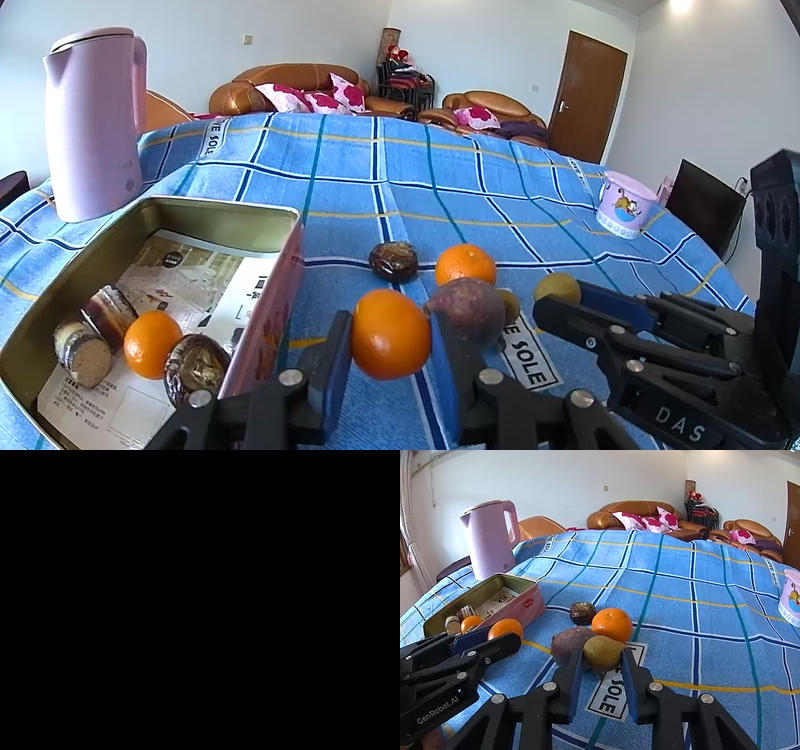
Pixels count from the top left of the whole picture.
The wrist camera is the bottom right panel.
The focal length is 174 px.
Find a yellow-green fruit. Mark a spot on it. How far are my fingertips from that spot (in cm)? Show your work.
Where the fingertips would meet: pixel (601, 655), depth ≈ 12.9 cm
Yellow-green fruit: pixel (603, 652), depth ≈ 11.1 cm
Forward = object depth - fingertip depth = 11.1 - 12.9 = -1.8 cm
Right of the fingertips ≈ 0.1 cm
Down from the fingertips ≈ -0.7 cm
Distance = √(forward² + right² + down²) = √((-1.8)² + 0.1² + (-0.7)²) = 1.9 cm
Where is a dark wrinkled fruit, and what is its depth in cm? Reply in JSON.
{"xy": [583, 613], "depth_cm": 22.7}
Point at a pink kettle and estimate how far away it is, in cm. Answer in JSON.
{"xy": [491, 540], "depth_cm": 36.8}
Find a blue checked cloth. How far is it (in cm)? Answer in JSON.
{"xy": [683, 611], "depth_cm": 23.7}
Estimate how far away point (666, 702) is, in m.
0.064
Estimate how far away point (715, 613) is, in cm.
22.4
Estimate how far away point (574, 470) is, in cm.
190.1
